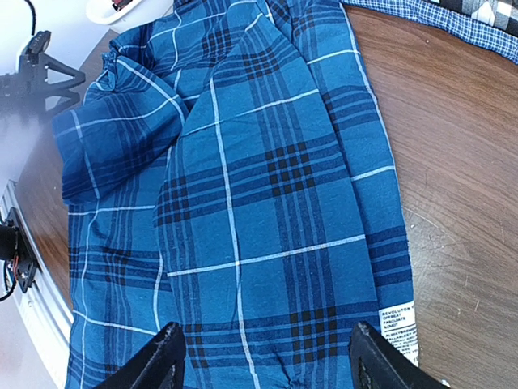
(1) Along the approach direction, how far is the cloth seen at [229, 161] past the fingertips? A rough figure will do.
Solution: 0.16 m
(2) Figure out whether the cloth seen at [229, 161] lies left or right of the hand.
Solution: left
(3) I want to point straight at the cloth seen at [229, 161]. In my camera view, up or down?
Solution: up
